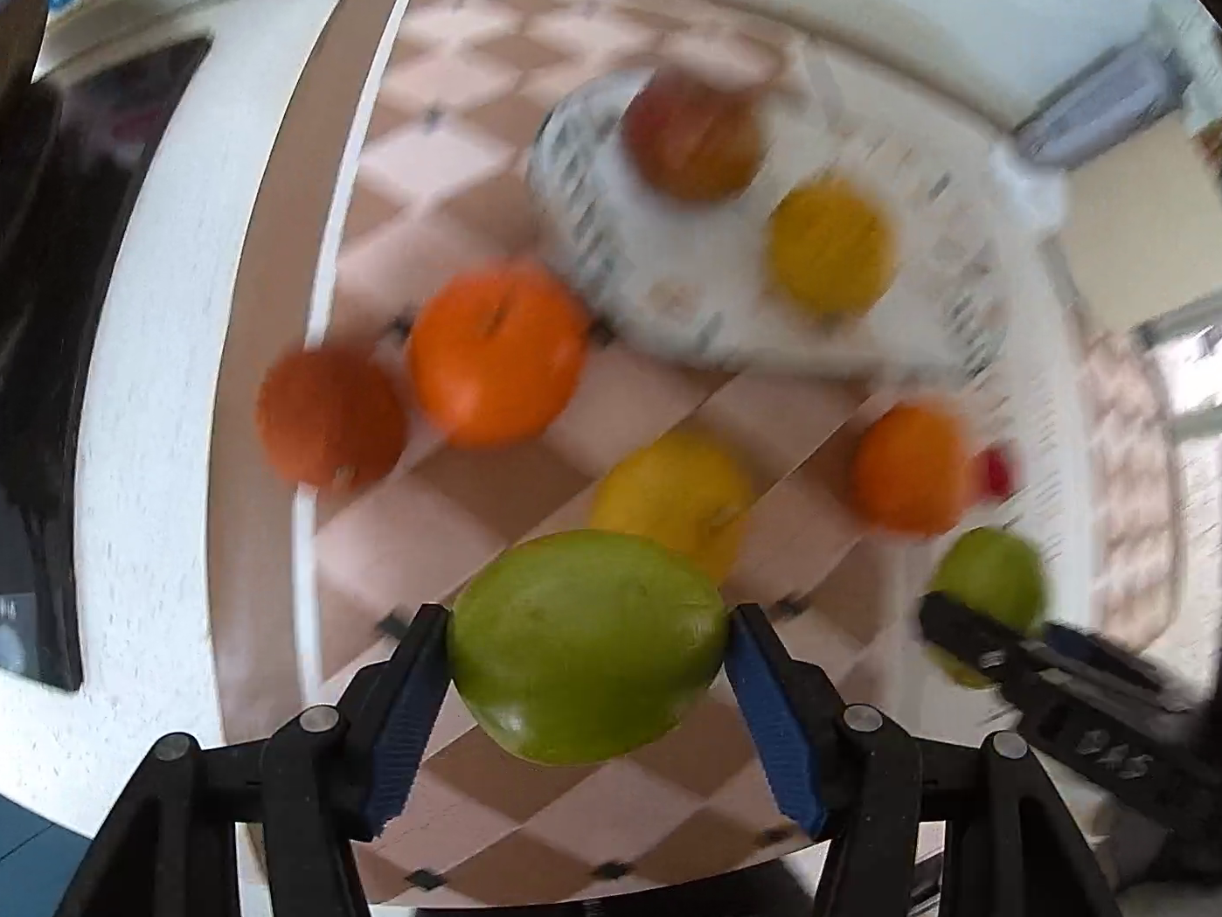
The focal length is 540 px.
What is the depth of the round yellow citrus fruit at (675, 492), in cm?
18.6
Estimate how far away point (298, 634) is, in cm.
19.4
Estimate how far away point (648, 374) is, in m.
0.229
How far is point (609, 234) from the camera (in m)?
0.224
